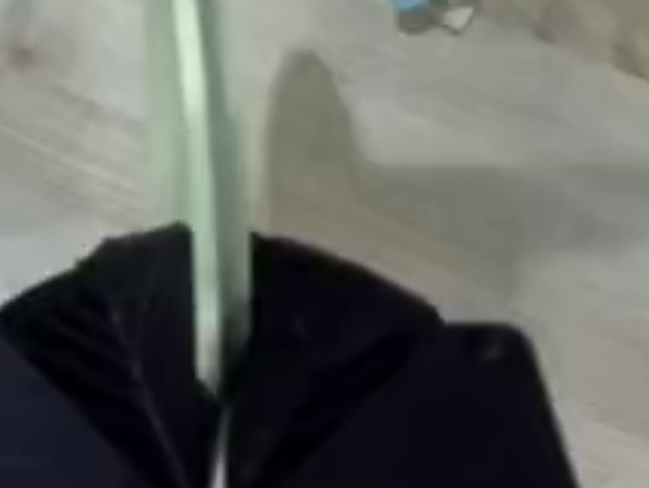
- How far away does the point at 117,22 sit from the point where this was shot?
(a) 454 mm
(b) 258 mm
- (a) 454 mm
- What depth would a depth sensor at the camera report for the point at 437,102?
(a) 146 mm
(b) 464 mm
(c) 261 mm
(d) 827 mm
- (b) 464 mm
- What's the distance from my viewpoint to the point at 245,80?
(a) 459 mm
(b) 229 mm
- (a) 459 mm
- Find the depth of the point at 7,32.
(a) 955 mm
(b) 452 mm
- (b) 452 mm
